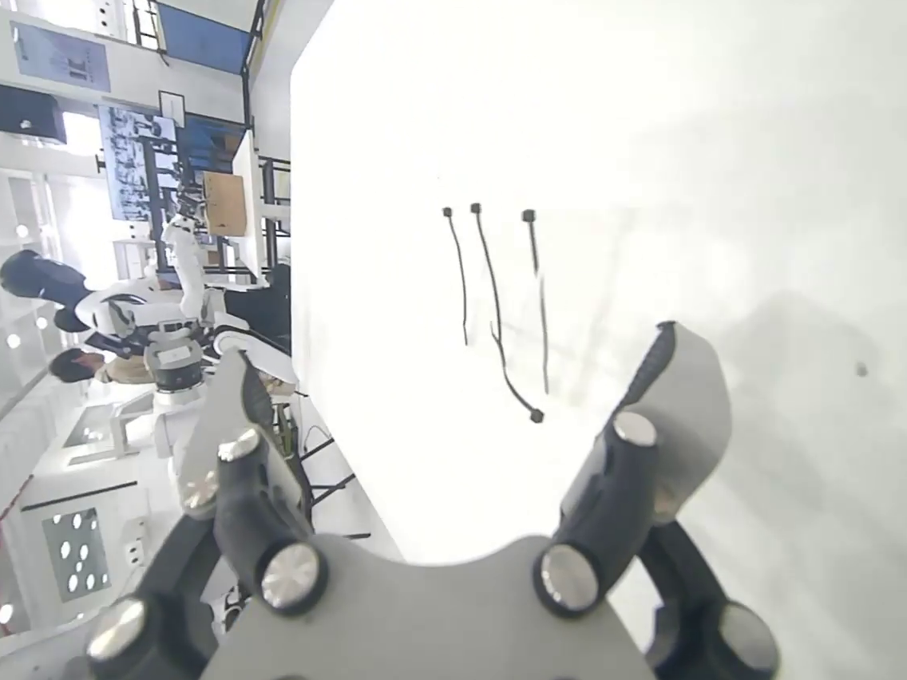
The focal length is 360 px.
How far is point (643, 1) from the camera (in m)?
0.146
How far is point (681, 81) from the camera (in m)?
0.138
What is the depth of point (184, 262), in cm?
154.9
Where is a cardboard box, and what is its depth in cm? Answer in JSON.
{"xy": [223, 190], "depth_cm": 166.2}
